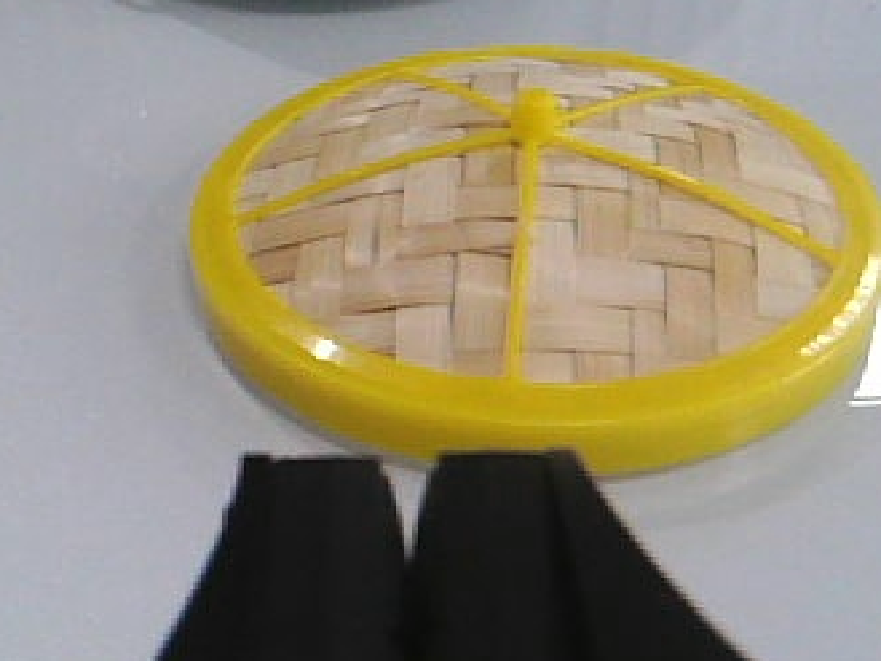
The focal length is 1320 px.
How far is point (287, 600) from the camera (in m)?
0.09
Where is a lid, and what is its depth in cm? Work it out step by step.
Pixel: (609, 255)
Edges: (191, 227), (879, 285)
Apparent size = √((879 - 191)² + (285 - 227)²) = 690 px
Actual size ≈ 20.7 cm
Distance from the camera = focal length · actual size / apparent size = 1320 · 20.7 / 690 = 39.6 cm
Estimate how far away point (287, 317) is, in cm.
37.0
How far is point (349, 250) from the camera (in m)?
0.39
